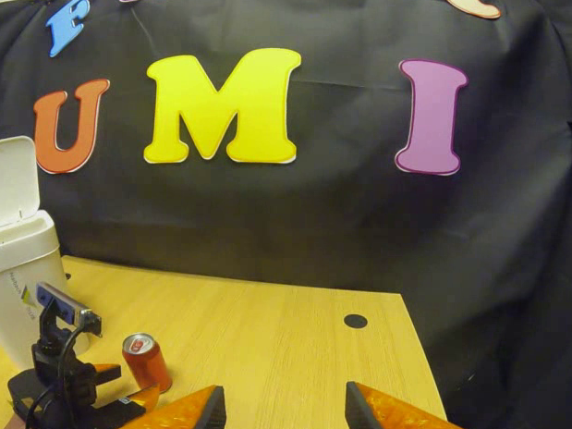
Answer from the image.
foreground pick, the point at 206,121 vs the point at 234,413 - The point at 234,413
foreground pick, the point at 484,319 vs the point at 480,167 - The point at 480,167
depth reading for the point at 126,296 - 63.0 centimetres
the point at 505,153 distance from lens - 54.2 centimetres
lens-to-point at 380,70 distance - 53.1 centimetres
